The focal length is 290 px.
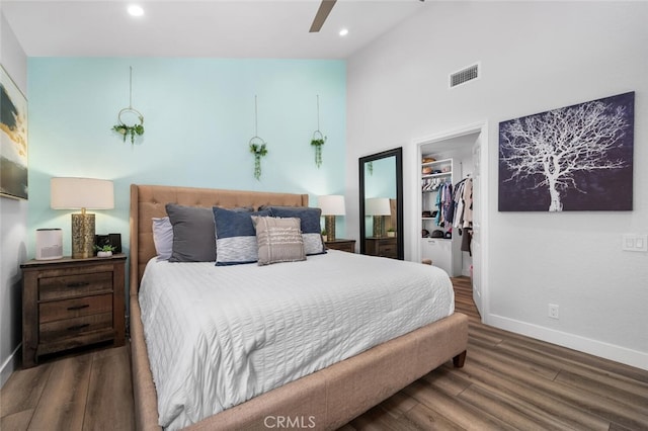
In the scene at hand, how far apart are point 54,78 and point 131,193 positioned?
118 cm

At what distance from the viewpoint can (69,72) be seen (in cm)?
264

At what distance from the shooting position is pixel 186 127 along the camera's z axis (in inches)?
125

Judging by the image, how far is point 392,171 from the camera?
12.6 feet

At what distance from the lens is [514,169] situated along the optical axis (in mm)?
2629

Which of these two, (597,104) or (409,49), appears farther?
(409,49)

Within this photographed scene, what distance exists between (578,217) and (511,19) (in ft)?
6.16

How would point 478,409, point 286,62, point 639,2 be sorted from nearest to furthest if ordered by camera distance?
point 478,409 → point 639,2 → point 286,62

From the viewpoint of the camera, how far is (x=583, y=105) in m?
2.24

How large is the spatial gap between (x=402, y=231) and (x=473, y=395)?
2.22 m

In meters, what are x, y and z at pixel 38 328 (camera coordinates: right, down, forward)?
(-2.08, 0.82, 2.10)

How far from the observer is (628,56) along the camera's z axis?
2.07m

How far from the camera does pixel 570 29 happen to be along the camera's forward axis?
7.61 feet

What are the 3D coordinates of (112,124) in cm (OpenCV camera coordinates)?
(-206, -88, 281)

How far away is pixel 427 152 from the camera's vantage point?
206 inches

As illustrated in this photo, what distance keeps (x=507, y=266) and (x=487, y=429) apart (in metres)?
1.70

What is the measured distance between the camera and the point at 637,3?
2.03m

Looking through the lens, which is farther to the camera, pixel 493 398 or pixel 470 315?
pixel 470 315

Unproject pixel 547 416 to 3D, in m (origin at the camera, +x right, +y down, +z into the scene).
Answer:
(1.19, 1.07, 1.53)

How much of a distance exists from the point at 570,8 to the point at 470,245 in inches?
118

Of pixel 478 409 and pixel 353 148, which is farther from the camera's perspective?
pixel 353 148

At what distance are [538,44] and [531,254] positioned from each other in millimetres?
1838

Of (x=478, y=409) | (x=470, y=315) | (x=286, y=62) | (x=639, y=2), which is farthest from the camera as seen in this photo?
(x=286, y=62)
